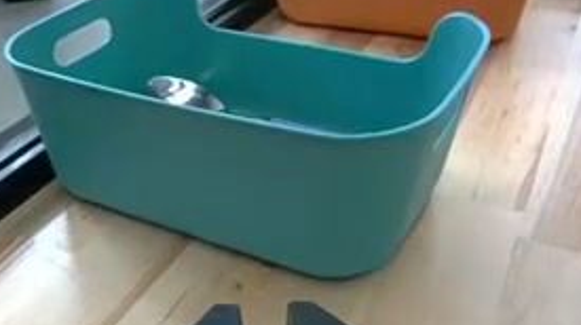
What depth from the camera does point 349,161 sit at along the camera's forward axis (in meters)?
0.247

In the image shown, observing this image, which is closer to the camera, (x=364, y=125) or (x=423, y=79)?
(x=423, y=79)

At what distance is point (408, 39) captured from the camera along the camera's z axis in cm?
53.3

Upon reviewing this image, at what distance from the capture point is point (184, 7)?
0.409 m

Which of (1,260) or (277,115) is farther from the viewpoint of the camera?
(277,115)

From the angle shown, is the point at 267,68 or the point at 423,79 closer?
the point at 423,79

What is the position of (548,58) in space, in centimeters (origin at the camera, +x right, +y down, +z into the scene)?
(17.4, -7.1, 50.1)

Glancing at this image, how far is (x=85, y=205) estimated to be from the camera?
1.113 feet

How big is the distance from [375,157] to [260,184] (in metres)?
0.046

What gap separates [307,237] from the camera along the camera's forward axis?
0.907 ft

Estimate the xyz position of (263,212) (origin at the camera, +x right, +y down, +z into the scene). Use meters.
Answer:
(-0.012, 0.020, 0.277)

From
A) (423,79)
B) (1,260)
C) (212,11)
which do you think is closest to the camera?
(1,260)

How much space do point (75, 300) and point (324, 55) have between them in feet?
0.618

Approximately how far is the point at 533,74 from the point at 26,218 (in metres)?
0.336

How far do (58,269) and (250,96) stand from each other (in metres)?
0.163

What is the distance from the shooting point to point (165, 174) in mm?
289

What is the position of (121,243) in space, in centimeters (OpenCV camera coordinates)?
(-8.0, 3.8, 31.3)

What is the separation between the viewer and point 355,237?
0.902 ft

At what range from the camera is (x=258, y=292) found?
287 millimetres

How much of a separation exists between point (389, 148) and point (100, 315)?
133 mm

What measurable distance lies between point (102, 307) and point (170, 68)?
0.181 meters

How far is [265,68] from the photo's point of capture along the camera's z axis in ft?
1.313

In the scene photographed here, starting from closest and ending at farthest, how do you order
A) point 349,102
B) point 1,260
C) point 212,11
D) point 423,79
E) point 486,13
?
point 1,260
point 423,79
point 349,102
point 486,13
point 212,11
